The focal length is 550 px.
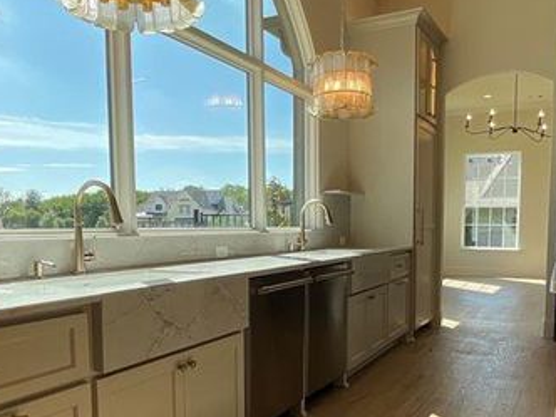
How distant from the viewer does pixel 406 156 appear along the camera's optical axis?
496 cm

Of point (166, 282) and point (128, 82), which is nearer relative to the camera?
point (166, 282)

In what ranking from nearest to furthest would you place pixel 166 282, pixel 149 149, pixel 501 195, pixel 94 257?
pixel 166 282, pixel 94 257, pixel 149 149, pixel 501 195

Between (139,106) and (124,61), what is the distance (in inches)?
9.5

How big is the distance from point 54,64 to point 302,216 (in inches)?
86.5

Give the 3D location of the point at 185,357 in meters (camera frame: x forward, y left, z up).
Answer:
(2.10, 0.36, -0.59)

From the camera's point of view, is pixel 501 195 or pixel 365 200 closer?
pixel 365 200

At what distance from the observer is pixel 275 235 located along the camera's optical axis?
4.14 m

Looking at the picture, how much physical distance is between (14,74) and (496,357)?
381cm

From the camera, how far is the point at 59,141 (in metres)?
2.62

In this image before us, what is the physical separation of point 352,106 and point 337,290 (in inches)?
43.6

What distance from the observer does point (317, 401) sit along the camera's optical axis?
129 inches

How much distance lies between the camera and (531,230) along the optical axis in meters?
9.92

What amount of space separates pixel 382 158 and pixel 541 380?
7.70 feet

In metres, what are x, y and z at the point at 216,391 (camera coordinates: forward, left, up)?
(2.30, 0.26, -0.80)

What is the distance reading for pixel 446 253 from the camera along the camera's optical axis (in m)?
10.6

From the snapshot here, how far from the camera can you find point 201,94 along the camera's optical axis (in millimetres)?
3613

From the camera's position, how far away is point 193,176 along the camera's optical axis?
11.5 ft

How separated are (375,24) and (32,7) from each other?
3.28 metres

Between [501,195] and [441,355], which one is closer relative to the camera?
[441,355]

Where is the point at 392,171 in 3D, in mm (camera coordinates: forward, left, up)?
(5021, -1048, 296)

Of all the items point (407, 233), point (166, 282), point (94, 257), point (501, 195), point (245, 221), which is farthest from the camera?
point (501, 195)

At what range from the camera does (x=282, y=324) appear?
2.78 m
